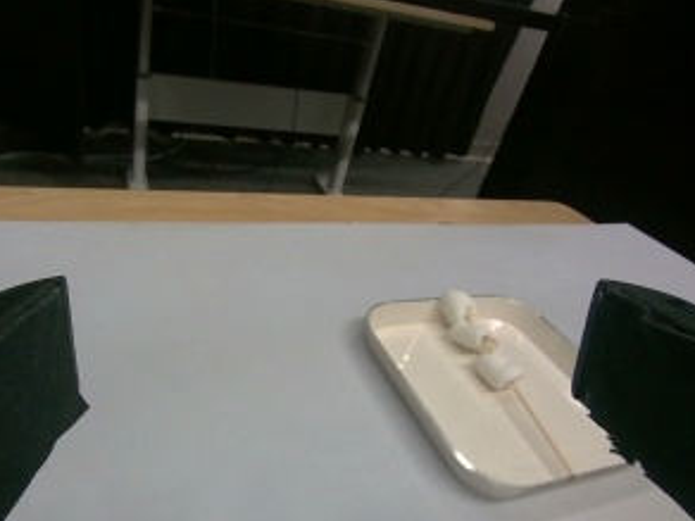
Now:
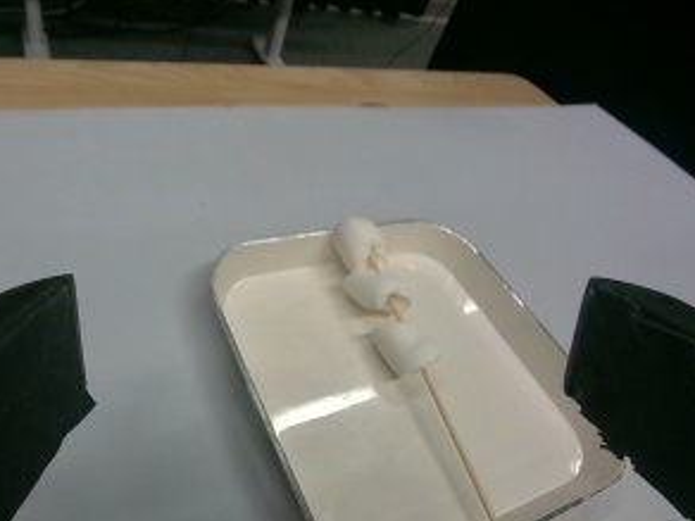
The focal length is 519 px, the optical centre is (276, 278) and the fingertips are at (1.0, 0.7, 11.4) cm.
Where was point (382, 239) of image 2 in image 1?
[473, 303]
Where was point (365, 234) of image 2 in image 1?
[462, 300]
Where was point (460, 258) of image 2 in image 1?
[528, 321]
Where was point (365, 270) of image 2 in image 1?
[464, 322]
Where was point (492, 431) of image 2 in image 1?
[564, 427]
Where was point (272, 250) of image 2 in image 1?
[401, 309]
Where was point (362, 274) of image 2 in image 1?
[463, 325]
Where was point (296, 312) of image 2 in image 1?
[420, 350]
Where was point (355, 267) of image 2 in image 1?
[457, 321]
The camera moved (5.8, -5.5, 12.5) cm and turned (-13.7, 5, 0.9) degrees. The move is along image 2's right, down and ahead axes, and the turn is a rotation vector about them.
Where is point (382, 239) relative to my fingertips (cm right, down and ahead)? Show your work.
In image 1: (473, 303)
Lens distortion: small
Corrected for the turn = (473, 303) rotated by (13.7, -5, -0.9) degrees = (425, 176)
Parallax in y = 176 - 239 = -63 px
Pixels from centre = 176 - 278 = -102 px
Depth = (focal length * move down - pixels from centre * move ahead) / parallax = (519 * (-5.5) - (-102) * 12.5) / (-63) = (-2854.5 - (-1275)) / (-63) = -1579.5 / (-63) = 25.1 cm
Right of the camera = (x - centre x) * depth / focal length = (382 - 276) * 25.1 / 519 = 5.1 cm
Down from the camera = (y - centre y) * depth / focal length = (239 - 278) * 25.1 / 519 = -1.9 cm
From the fingertips = (right, down, depth) - fingertips = (5.1, -1.9, 25.1) - (1.0, 0.7, 11.4) = (4.1, -2.6, 13.7) cm
Would closing now pinch that exact spot? no
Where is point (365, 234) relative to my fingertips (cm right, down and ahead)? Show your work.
In image 1: (462, 300)
Lens distortion: small
Corrected for the turn = (462, 300) rotated by (13.7, -5, -0.9) degrees = (414, 173)
Parallax in y = 173 - 234 = -61 px
Pixels from centre = 173 - 278 = -105 px
Depth = (focal length * move down - pixels from centre * move ahead) / parallax = (519 * (-5.5) - (-105) * 12.5) / (-61) = (-2854.5 - (-1312.5)) / (-61) = -1542 / (-61) = 25.3 cm
Right of the camera = (x - centre x) * depth / focal length = (365 - 276) * 25.3 / 519 = 4.3 cm
Down from the camera = (y - centre y) * depth / focal length = (234 - 278) * 25.3 / 519 = -2.1 cm
From the fingertips = (right, down, depth) - fingertips = (4.3, -2.1, 25.3) - (1.0, 0.7, 11.4) = (3.3, -2.8, 13.9) cm
Would closing now pinch that exact spot? no
